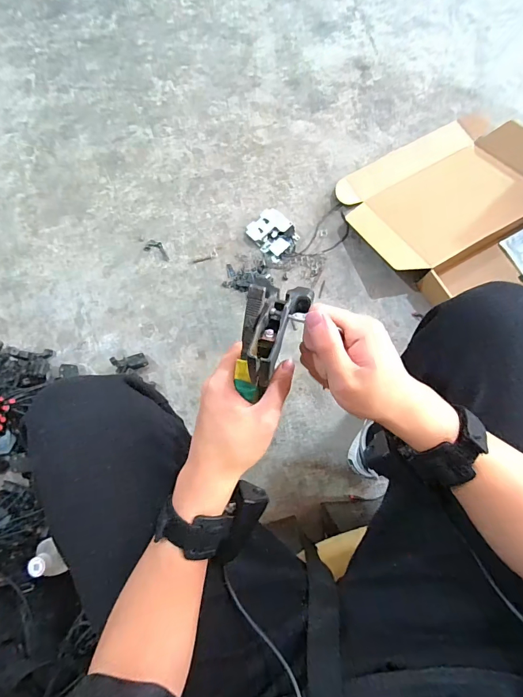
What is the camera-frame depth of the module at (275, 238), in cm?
90.6
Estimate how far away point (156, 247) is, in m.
0.918
